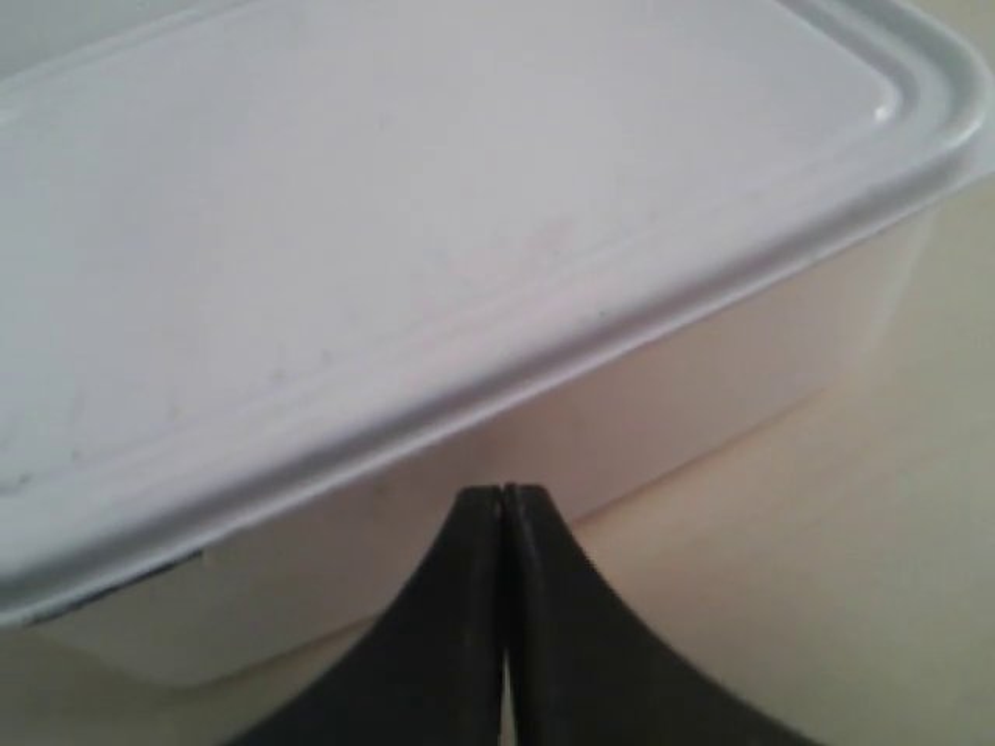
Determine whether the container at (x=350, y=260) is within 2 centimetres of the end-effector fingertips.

no

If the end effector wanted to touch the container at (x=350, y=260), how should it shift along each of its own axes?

2.4 centimetres to the left / 4.1 centimetres up / 1.6 centimetres forward

